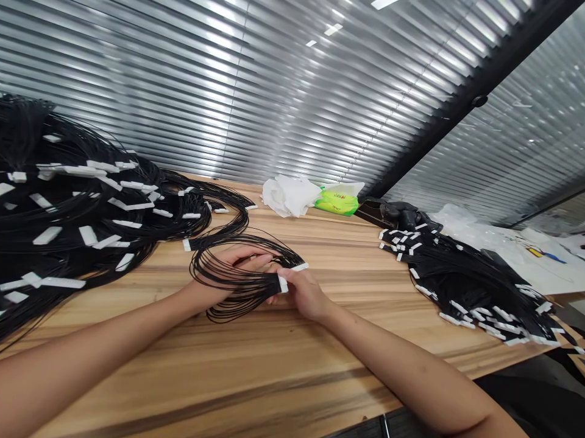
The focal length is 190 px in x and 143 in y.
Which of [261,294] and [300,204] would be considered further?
[300,204]

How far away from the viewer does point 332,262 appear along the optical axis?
1.332 feet

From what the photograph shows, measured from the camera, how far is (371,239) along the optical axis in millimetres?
529

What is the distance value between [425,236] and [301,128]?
6.32 meters

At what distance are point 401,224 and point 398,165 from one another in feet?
0.86

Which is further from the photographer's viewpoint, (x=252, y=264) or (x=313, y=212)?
(x=313, y=212)

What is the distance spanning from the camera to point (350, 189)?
1.851ft

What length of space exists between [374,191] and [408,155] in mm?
186

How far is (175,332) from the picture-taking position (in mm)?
229

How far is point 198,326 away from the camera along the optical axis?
9.46 inches

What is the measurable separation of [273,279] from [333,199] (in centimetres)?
40.6

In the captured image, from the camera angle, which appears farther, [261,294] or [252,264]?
[252,264]

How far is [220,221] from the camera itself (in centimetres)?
39.9

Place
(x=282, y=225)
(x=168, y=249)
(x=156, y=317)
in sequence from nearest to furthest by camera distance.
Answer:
(x=156, y=317)
(x=168, y=249)
(x=282, y=225)

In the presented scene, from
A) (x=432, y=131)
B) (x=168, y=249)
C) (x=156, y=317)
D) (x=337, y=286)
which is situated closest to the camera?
(x=156, y=317)

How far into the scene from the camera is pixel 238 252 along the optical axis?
10.01 inches

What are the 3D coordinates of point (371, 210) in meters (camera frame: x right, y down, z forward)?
(0.252, -0.034, 0.602)

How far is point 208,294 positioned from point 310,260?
21.2 centimetres

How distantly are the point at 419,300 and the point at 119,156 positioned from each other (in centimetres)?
60.0

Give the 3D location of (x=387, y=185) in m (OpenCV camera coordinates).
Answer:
(0.346, -0.164, 0.685)

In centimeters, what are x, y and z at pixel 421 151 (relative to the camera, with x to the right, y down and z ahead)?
(39.1, -27.3, 56.4)

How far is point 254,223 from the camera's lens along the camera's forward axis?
427mm

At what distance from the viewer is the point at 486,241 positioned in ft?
2.36
